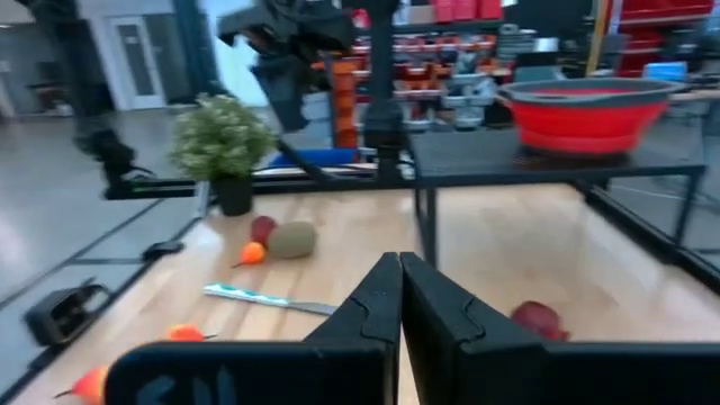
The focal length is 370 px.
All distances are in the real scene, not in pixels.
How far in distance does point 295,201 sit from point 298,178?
9.7cm

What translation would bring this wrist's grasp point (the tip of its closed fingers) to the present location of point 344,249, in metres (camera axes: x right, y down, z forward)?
(-0.038, 0.050, 0.449)

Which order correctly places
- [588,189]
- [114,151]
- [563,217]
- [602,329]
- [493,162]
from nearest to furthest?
[602,329] → [493,162] → [563,217] → [588,189] → [114,151]

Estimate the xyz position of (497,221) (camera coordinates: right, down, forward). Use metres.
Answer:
(0.227, 0.028, 0.609)

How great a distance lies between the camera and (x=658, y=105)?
39.6cm

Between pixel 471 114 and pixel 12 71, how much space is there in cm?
610.6

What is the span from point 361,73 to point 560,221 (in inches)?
90.71

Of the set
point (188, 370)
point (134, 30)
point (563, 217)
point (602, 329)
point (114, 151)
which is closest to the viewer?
point (188, 370)

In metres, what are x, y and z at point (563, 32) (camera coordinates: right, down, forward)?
(2.617, -2.249, 4.687)

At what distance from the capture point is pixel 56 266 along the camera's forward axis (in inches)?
83.45

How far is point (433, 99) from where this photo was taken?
2.459 m

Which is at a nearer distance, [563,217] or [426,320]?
[426,320]

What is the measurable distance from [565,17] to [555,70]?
3.235 metres

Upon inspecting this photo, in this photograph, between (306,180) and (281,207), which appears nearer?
(281,207)

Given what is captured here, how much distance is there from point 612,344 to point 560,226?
618 millimetres

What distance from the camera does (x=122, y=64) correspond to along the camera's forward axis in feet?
17.206

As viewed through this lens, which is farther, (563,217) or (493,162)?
(563,217)

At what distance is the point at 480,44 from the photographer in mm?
2255

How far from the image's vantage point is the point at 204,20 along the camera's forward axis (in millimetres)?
663

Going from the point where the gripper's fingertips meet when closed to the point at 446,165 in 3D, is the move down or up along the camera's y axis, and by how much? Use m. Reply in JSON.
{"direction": "up", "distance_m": 0.067}

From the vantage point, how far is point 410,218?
0.640 m

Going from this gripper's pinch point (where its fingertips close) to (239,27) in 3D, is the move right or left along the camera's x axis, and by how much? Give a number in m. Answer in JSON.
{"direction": "left", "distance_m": 0.130}

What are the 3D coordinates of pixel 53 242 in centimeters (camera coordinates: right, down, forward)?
(-208.6, 25.7, 241.7)

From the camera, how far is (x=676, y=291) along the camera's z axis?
0.416 m

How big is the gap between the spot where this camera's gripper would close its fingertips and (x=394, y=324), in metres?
0.046

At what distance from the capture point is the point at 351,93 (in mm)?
2882

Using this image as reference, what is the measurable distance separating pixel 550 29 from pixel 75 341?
5675 millimetres
